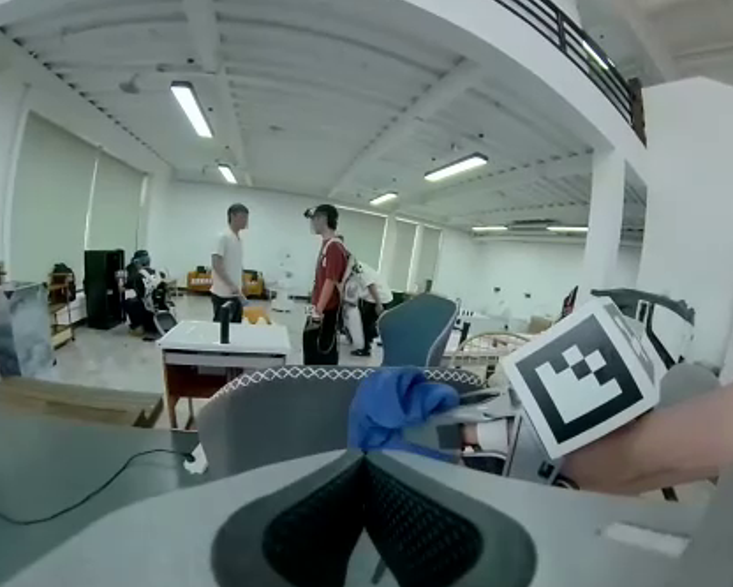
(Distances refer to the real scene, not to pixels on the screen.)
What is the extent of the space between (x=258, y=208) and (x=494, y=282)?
5.00 meters

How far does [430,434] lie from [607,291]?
217.1 cm

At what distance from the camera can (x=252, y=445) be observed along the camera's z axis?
9.34 inches

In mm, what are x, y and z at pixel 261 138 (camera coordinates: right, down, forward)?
(-1554, -2378, 3641)

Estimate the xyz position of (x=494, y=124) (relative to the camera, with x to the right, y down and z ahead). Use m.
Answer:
(1.339, -1.812, 2.475)

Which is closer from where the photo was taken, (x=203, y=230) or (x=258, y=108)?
(x=258, y=108)

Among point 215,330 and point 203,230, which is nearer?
point 215,330

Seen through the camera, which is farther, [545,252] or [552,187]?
[545,252]

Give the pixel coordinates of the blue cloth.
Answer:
[397, 404]

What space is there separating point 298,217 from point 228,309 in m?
4.58

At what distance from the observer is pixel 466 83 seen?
1.76 metres

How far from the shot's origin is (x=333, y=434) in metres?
0.25

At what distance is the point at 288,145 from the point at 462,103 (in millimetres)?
2738

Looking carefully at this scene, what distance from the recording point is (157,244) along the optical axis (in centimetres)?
463.4

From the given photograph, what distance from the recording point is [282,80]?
2190 millimetres

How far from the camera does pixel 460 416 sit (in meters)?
0.18

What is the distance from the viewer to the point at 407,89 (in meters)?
2.19

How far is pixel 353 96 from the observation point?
242.6cm
